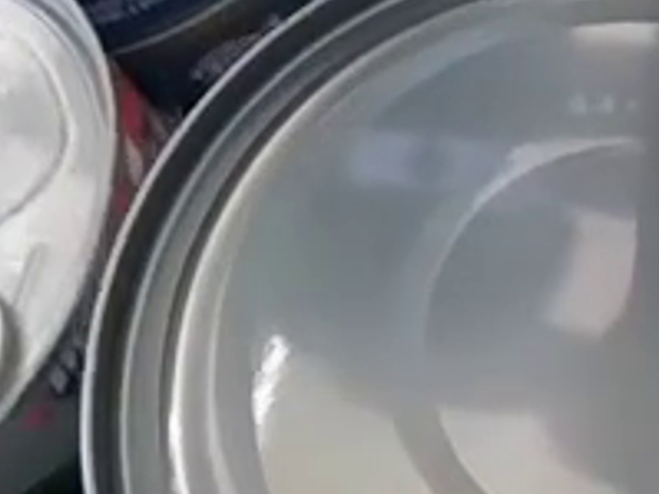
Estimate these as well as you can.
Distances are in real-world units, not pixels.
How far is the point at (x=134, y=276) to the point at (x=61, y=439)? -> ~0.6 in
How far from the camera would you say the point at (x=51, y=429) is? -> ~3.6 in
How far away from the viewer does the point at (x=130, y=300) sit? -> ~3.8 in
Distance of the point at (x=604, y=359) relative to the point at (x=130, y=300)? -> ~1.6 in
